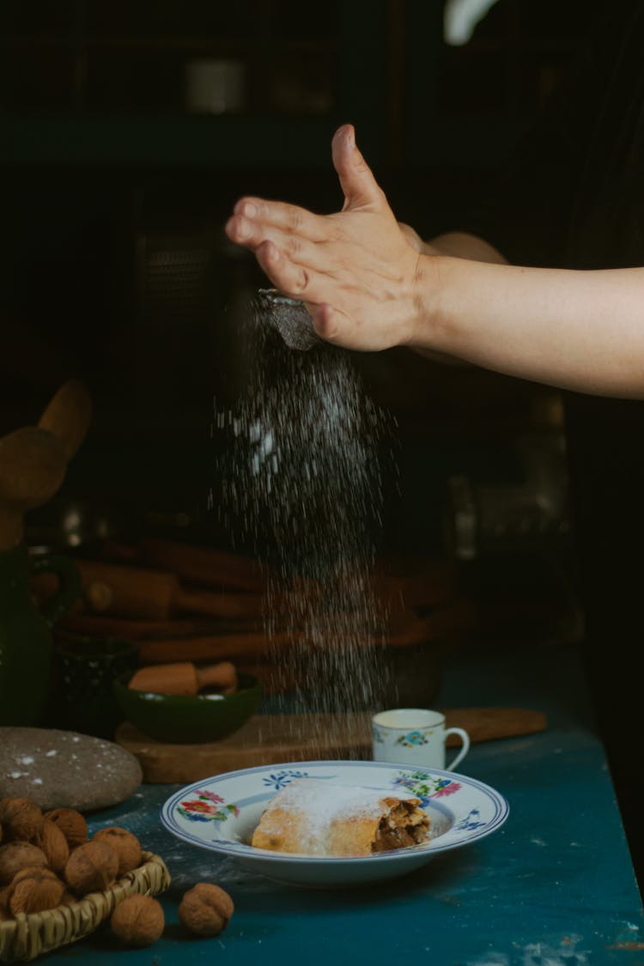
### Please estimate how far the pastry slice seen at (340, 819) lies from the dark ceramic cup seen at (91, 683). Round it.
0.4 m.

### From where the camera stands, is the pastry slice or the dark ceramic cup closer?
The pastry slice.

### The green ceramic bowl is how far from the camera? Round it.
1.5 m.

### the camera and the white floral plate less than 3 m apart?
Yes.

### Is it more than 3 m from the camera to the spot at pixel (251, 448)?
No.

